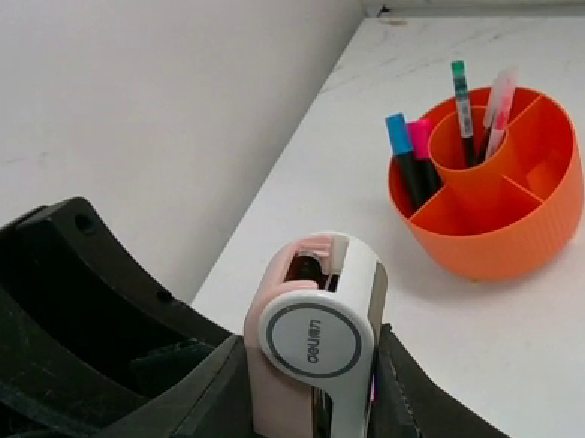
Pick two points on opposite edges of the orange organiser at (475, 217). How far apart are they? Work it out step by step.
True size: about 14.6 cm
Opposite edges: (394, 202), (581, 170)
Apparent size = sqrt((581 - 394)^2 + (202 - 170)^2) = 190 px
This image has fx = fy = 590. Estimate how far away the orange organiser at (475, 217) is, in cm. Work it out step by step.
Distance = focal length * true size / apparent size = 590 * 14.6 / 190 = 45.3 cm
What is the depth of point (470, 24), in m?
0.675
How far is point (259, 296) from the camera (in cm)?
13.1
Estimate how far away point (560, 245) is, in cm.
47.1
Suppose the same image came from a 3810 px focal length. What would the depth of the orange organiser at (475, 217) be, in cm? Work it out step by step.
Distance = focal length * true size / apparent size = 3810 * 14.6 / 190 = 292.8 cm
